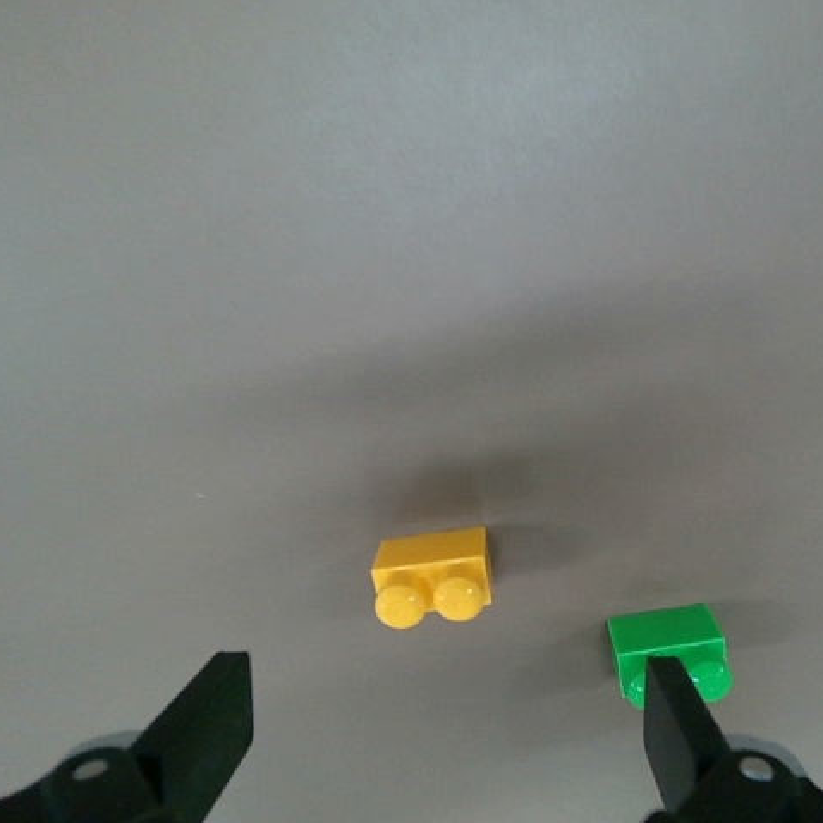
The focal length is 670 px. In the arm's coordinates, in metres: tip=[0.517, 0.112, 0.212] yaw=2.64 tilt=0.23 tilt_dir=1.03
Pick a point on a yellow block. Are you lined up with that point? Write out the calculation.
Yellow block: pixel (428, 573)
Going straight down, the gripper lands at: (478, 406)
Offset right in the image ≈ -0.027 m
Offset up in the image ≈ -0.081 m
Image right, in the arm's axes = (cos(yaw), sin(yaw)) = (cos(2.64), sin(2.64)) = (-0.877, 0.481)
Image up, in the arm's axes = (-sin(yaw), cos(yaw)) = (-0.481, -0.877)
Move = offset right * image right + offset up * image up = -0.027 * (-0.877, 0.481) + (-0.081) * (-0.481, -0.877) = (0.063, 0.058) m
New position = tip + move = (0.517, 0.112) + (0.063, 0.058) = (0.580, 0.170) m
Distance to move = sqrt(0.063^2 + 0.058^2) = 0.086 m
Lined up (within 0.02 m)? 0.086 >= 0.02, so no
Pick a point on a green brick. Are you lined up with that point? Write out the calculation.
Green brick: pixel (684, 633)
Going straight down, the gripper lands at: (478, 406)
Offset right in the image ≈ 0.120 m
Offset up in the image ≈ -0.133 m
Image right, in the arm's axes = (cos(yaw), sin(yaw)) = (cos(2.64), sin(2.64)) = (-0.877, 0.481)
Image up, in the arm's axes = (-sin(yaw), cos(yaw)) = (-0.481, -0.877)
Move = offset right * image right + offset up * image up = 0.120 * (-0.877, 0.481) + (-0.133) * (-0.481, -0.877) = (-0.041, 0.174) m
New position = tip + move = (0.517, 0.112) + (-0.041, 0.174) = (0.476, 0.286) m
Distance to move = sqrt((-0.041)^2 + 0.174^2) = 0.179 m
Lined up (within 0.02 m)? 0.179 >= 0.02, so no
